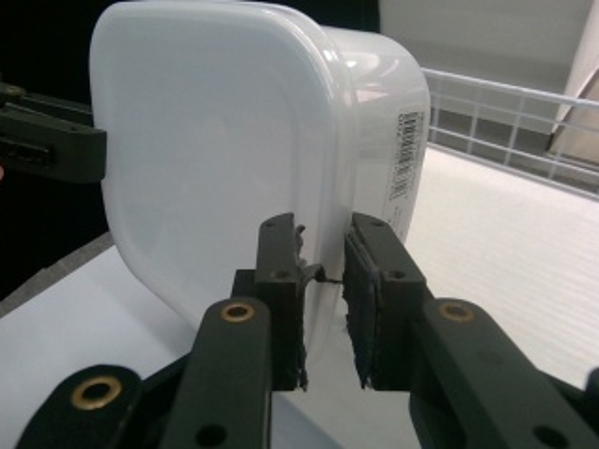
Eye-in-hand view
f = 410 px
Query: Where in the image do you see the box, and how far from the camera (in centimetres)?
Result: x=246, y=148, 13.3 cm
